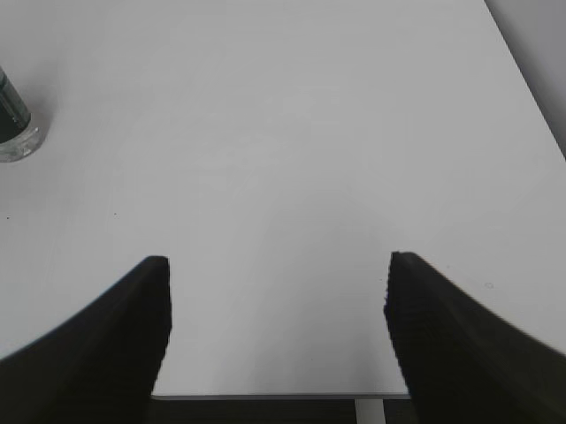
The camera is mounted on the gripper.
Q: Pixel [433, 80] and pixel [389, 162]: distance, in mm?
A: 148
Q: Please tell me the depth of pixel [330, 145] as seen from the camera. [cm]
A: 46.5
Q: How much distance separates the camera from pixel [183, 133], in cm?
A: 47.2
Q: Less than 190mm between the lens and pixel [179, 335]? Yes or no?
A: No
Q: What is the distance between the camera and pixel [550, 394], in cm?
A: 6.0
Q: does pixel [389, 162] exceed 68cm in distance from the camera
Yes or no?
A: No
